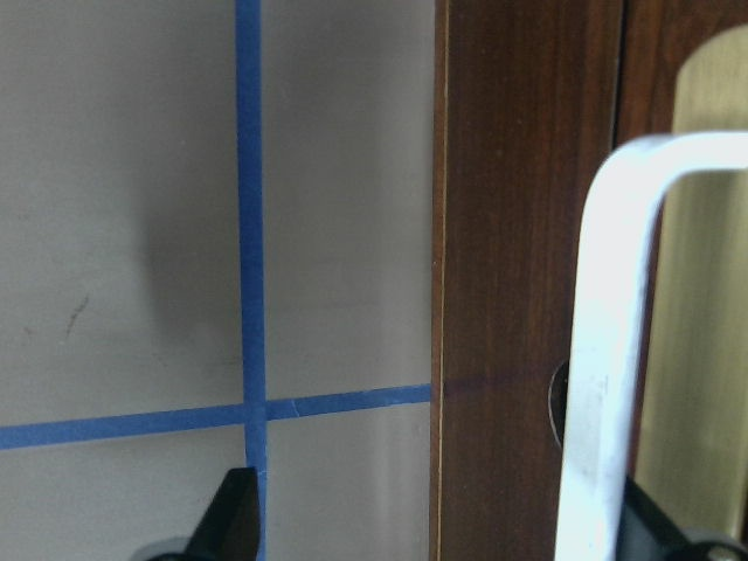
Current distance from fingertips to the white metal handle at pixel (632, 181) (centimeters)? 10.0 cm
